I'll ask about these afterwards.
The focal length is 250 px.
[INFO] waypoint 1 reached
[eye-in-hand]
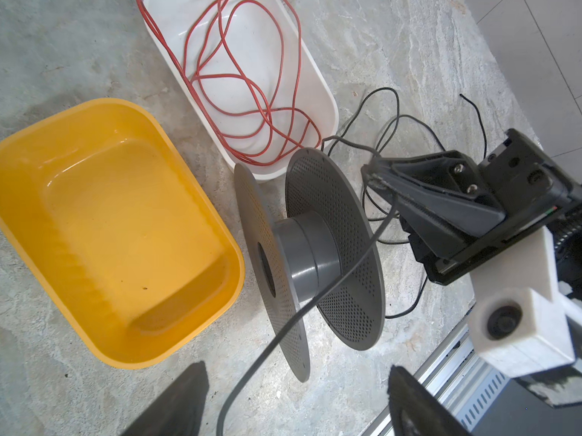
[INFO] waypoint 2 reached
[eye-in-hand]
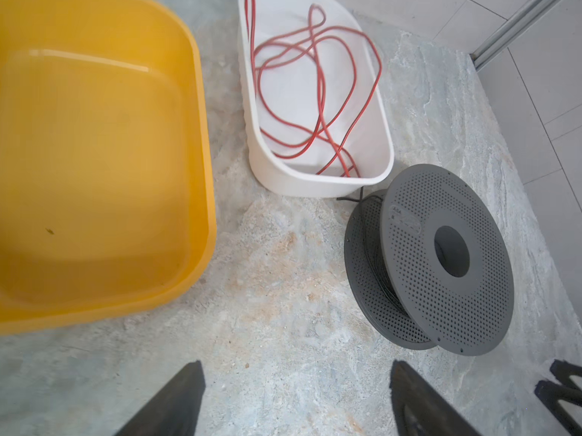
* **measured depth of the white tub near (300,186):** 0.249 m
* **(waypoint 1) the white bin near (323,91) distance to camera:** 0.340 m
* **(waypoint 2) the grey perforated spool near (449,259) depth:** 0.295 m
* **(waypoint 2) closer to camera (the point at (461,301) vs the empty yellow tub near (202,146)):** the empty yellow tub near (202,146)
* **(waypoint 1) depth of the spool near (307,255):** 0.223 m
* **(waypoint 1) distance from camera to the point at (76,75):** 0.325 m
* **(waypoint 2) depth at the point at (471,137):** 0.496 m
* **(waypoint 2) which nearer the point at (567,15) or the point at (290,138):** the point at (290,138)
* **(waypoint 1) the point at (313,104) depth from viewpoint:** 0.368 m
